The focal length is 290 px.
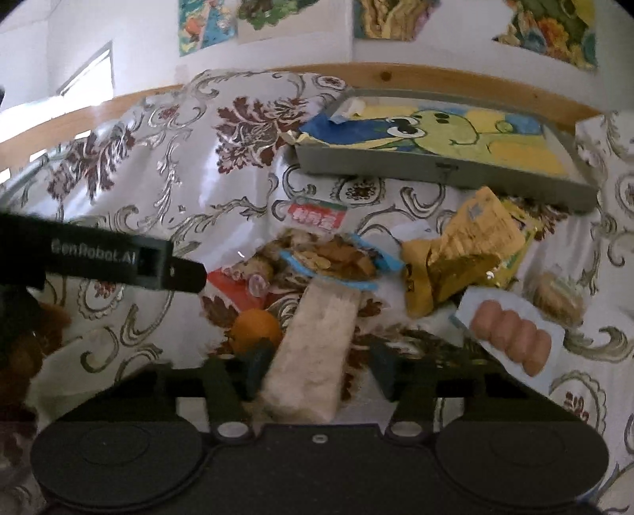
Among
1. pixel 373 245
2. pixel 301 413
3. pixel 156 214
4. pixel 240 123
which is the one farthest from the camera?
pixel 240 123

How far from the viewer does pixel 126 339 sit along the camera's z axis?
0.180m

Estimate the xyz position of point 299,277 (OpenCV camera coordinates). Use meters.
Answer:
(-0.016, 0.003, 0.222)

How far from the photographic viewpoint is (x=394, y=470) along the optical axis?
0.044 metres

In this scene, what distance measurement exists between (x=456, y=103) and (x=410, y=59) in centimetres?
15.8

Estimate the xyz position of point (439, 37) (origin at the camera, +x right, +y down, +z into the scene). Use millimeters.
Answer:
(226, -449, 394)

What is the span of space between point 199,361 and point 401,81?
1.703 ft

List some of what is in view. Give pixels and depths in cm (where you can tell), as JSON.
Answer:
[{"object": "grey tray", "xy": [396, 166], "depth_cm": 27.2}, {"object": "orange", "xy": [256, 329], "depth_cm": 17.3}, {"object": "long pale packet", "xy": [317, 337]}, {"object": "sausage packet", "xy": [511, 341], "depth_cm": 15.3}]

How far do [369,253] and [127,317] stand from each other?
0.647 feet

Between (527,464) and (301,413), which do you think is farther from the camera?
(301,413)

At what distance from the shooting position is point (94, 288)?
8.39 inches

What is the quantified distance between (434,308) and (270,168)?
236mm

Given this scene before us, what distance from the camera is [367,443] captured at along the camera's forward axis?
0.171 ft

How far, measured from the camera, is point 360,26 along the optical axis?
43.8 centimetres

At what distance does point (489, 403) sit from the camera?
6.1 cm

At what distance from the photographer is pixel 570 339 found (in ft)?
0.517

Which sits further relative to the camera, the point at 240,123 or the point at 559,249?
the point at 240,123

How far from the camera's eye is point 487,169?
0.235m
